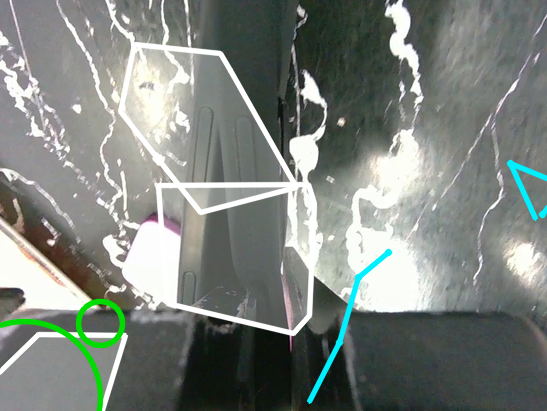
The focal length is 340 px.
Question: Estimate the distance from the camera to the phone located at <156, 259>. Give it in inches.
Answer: 8.6 inches

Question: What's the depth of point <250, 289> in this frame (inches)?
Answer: 3.2 inches

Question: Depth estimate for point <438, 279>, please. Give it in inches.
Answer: 7.2 inches

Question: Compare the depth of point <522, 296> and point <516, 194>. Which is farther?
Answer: point <522, 296>

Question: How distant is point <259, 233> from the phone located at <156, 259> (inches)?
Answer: 6.4 inches

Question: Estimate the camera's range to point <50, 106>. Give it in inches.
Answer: 7.0 inches

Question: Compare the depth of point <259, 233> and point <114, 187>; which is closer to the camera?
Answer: point <259, 233>

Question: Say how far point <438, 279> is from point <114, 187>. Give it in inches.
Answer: 7.7 inches

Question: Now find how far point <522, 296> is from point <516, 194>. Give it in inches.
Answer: 2.6 inches

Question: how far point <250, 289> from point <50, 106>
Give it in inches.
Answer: 6.6 inches

